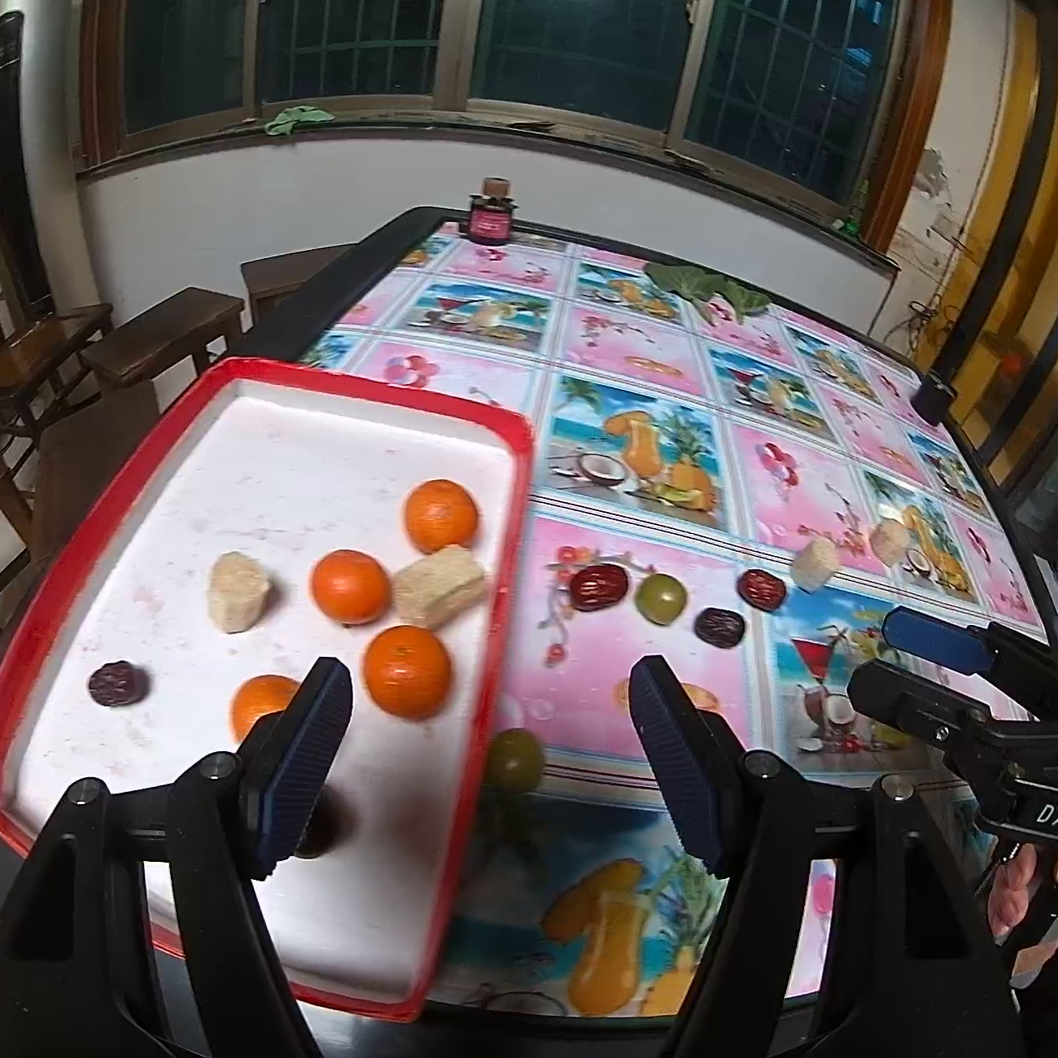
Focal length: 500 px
> Is the breadth of the orange at x=408, y=662 smaller than 2 centimeters? Return a boolean.
False
> quick check: the tray at x=281, y=465 or the beige peeled chunk at x=236, y=589 closer to cam? Tell me briefly.
I'd say the beige peeled chunk.
> What is the true 3D distance from the dark wrinkled date at x=597, y=585 to the beige peeled chunk at x=236, y=589? Answer in centimetres. Tell me briefly.
Roughly 16.3 centimeters in a straight line.
> How far does the camera sit from the dark wrinkled date at x=597, y=585? Answer in centimetres. Tell me briefly.
23.4 centimeters, roughly.
